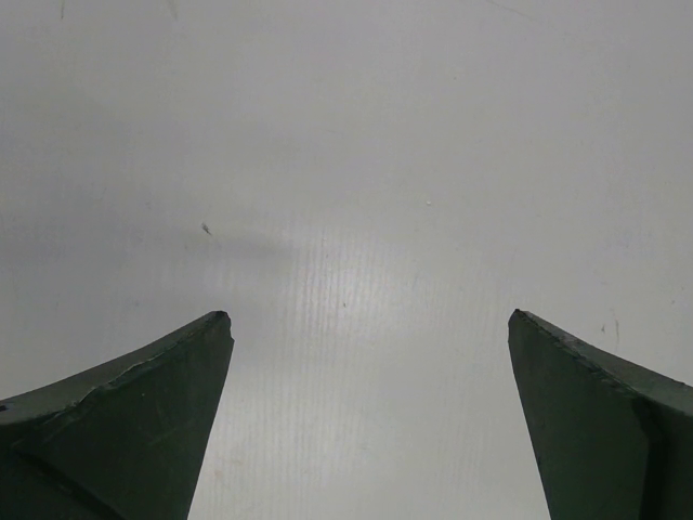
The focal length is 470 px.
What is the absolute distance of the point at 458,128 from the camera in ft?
0.991

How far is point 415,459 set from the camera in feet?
0.988

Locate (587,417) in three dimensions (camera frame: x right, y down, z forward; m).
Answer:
(0.049, 0.032, 0.092)

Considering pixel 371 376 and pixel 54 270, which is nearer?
pixel 54 270

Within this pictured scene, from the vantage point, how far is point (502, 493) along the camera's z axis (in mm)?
328

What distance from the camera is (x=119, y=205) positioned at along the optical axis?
0.772ft

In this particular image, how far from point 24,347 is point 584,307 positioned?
0.353m

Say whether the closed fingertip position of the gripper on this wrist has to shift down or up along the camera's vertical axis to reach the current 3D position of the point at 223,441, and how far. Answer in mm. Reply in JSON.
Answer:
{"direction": "down", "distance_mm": 78}

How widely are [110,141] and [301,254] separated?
10.9 cm

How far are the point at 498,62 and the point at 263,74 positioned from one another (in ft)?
0.525

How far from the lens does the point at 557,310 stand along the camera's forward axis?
0.338 meters

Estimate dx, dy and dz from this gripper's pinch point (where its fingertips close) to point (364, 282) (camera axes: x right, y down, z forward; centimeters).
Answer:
(0.4, -0.7, 13.4)

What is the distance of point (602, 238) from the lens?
35.2 centimetres

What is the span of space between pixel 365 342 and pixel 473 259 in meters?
0.093

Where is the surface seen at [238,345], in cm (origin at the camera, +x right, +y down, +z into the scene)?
(-5.9, 4.6, 25.8)

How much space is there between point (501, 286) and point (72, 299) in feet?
0.835

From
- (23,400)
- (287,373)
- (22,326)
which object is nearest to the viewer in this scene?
(23,400)

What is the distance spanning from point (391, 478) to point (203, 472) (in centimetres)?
11.6

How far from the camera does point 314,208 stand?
27.0 centimetres

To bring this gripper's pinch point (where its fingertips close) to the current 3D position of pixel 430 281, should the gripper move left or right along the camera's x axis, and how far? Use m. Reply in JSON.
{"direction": "right", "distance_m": 0.047}

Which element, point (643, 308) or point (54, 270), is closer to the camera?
point (54, 270)

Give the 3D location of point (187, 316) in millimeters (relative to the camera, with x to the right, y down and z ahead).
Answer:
(-83, 30, 249)

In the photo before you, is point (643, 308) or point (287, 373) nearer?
point (287, 373)

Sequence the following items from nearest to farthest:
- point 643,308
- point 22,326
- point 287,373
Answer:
point 22,326 < point 287,373 < point 643,308

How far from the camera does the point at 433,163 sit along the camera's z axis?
0.297 metres

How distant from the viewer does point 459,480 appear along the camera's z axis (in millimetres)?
314

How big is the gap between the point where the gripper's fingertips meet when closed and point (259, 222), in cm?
13.0
